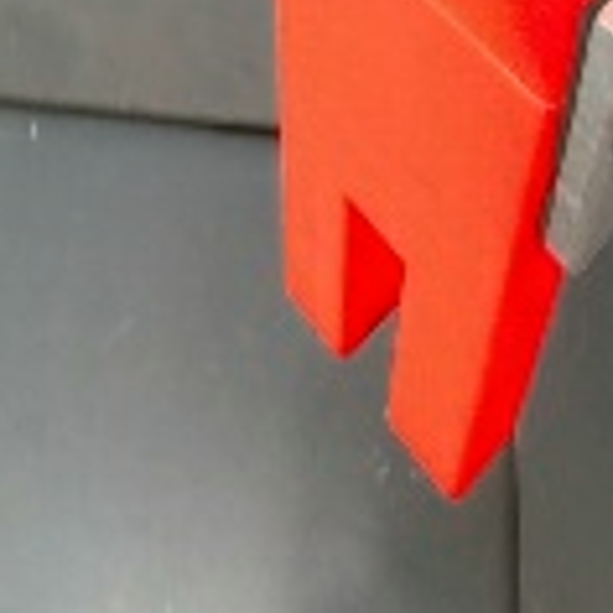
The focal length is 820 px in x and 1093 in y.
How much distance separates the camera from point <407, 350>, in centimetres? Round it. 18 cm from the camera.
How much distance separates the camera from point <33, 449>, in centimetres? Round it. 35 cm from the camera.
How much distance separates the camera from point <574, 179>, in centimetres? Round it. 12 cm from the camera.
How much distance separates the camera from point <272, 558>, in centimetres? Round it. 33 cm from the camera.
How much distance separates the camera from point <59, 428>, in centimetres? Round it. 36 cm from the camera.
